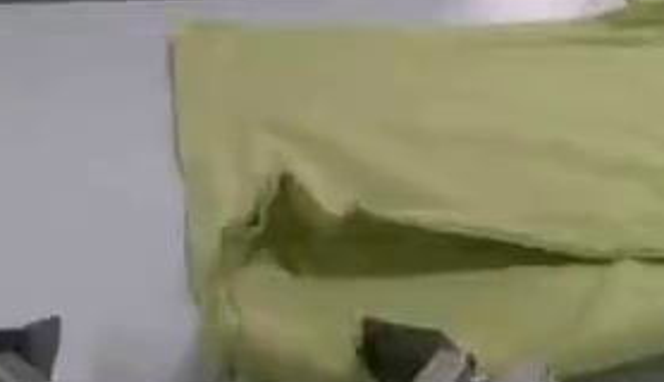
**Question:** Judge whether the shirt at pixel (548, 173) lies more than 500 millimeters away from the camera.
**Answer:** nope

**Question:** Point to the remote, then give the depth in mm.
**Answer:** There isn't a remote in this view.

